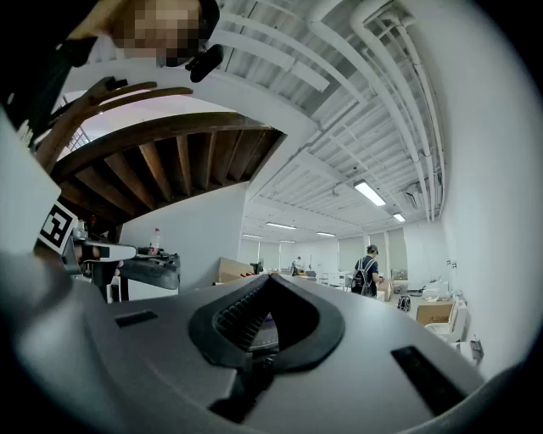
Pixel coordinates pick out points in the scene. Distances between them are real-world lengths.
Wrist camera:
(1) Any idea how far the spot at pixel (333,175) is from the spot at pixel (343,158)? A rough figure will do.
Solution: About 0.3 m.
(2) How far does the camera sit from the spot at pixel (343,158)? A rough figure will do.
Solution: About 1.7 m.
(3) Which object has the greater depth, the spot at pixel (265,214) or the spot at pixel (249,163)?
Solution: The spot at pixel (265,214).
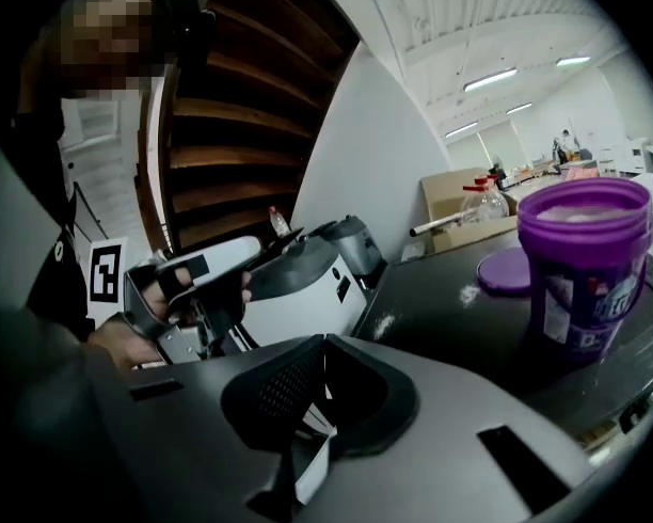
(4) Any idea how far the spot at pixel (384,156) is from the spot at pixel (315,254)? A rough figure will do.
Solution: About 1.2 m.
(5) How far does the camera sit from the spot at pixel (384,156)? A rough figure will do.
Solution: About 1.1 m.
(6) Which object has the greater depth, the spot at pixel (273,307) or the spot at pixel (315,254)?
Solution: The spot at pixel (315,254).
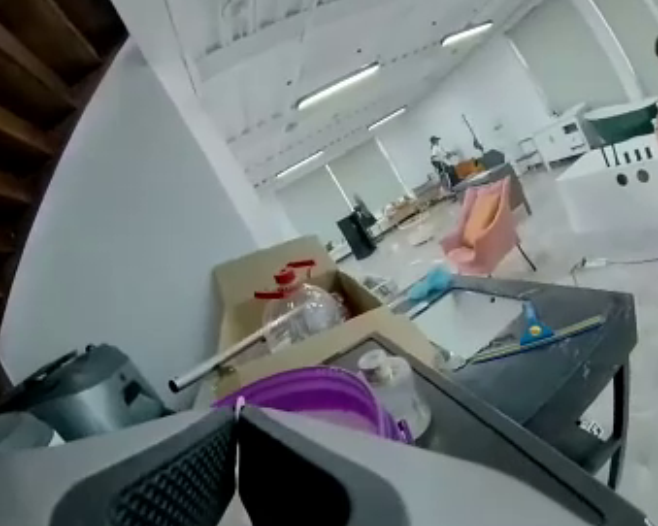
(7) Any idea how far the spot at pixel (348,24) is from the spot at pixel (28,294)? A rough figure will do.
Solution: About 3.4 m.
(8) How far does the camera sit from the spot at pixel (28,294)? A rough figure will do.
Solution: About 1.0 m.
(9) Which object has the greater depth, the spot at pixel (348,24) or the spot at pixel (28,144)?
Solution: The spot at pixel (348,24).
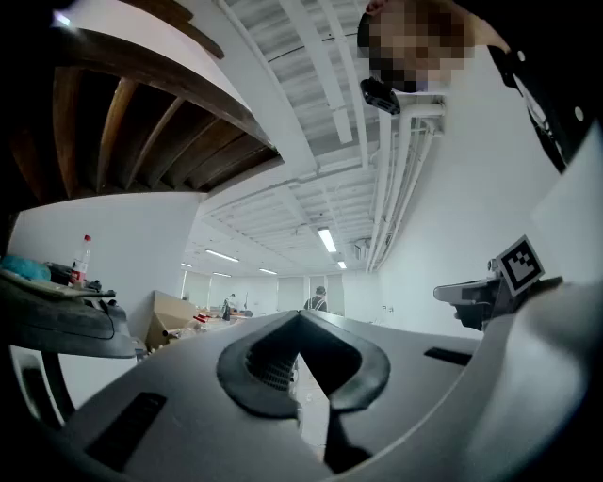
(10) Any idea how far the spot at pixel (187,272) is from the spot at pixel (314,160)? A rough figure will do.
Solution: About 6.4 m.
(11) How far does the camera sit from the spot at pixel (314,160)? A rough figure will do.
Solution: About 1.2 m.
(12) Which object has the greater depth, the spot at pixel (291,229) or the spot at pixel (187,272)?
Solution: The spot at pixel (187,272).
